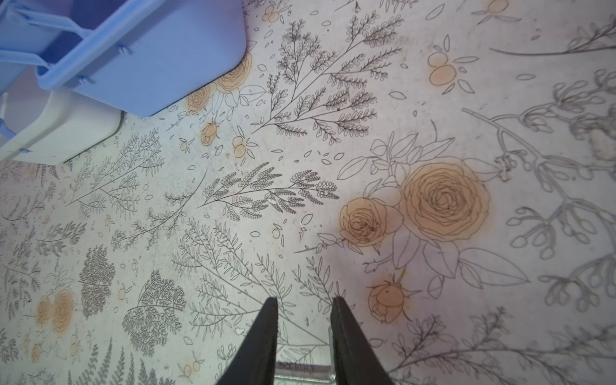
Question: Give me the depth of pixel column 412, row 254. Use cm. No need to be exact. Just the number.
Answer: 11

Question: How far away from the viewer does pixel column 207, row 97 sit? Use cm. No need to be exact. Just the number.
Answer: 19

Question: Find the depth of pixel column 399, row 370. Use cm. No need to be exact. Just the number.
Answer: 11

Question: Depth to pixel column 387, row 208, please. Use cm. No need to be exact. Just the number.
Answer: 12

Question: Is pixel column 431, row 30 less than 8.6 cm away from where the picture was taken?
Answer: no

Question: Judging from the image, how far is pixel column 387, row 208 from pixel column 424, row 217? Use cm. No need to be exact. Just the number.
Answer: 2

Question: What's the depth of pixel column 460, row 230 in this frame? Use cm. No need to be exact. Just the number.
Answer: 11

